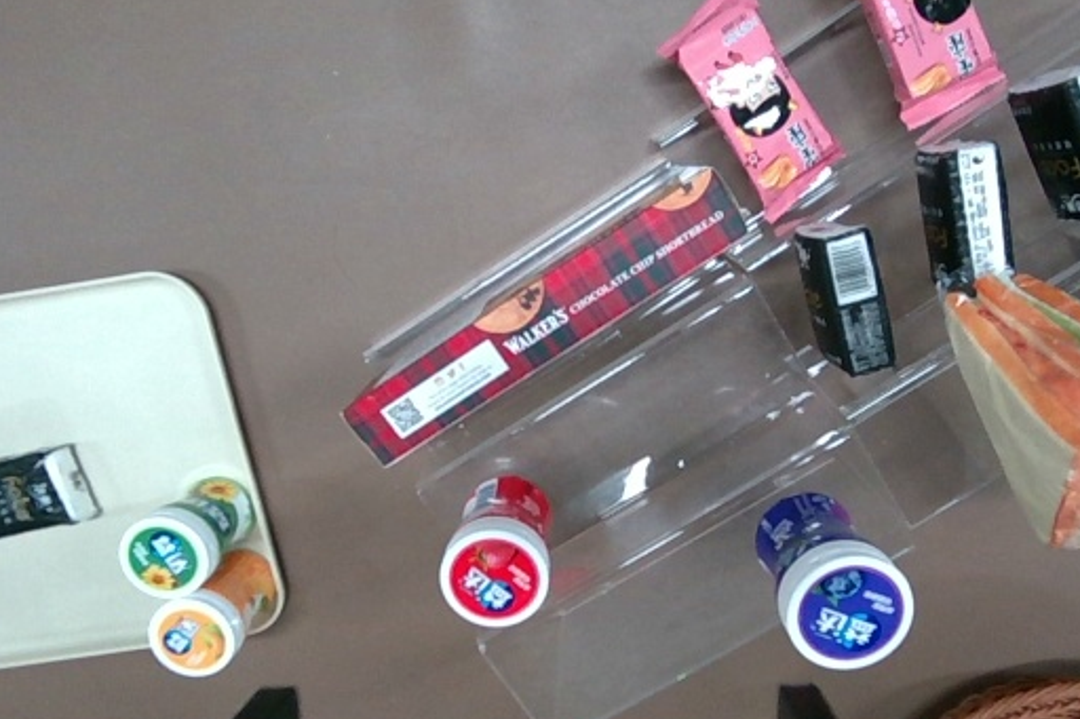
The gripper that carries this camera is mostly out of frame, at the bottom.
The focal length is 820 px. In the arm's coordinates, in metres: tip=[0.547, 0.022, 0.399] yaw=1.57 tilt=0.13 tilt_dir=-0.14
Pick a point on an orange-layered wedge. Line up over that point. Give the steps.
Orange-layered wedge: pixel (1070, 403)
Spot straight below the gripper: (595, 345)
Offset right in the image ≈ 0.196 m
Offset up in the image ≈ 0.010 m, ignoring height (the point only appears below the landing spot because of the viewpoint)
Image right, in the arm's axes = (cos(yaw), sin(yaw)) = (cos(1.57), sin(1.57)) = (0.001, 1.000)
Image up, in the arm's axes = (-sin(yaw), cos(yaw)) = (-1.000, 0.001)
Move = offset right * image right + offset up * image up = 0.196 * (0.001, 1.000) + 0.010 * (-1.000, 0.001) = (-0.010, 0.196) m
Target = tip + move = (0.547, 0.022) + (-0.010, 0.196) = (0.537, 0.218) m
Length of the move = sqrt((-0.010)^2 + 0.196^2) = 0.196 m
Lined up already (within 0.02 m)? 0.196 >= 0.02, so no
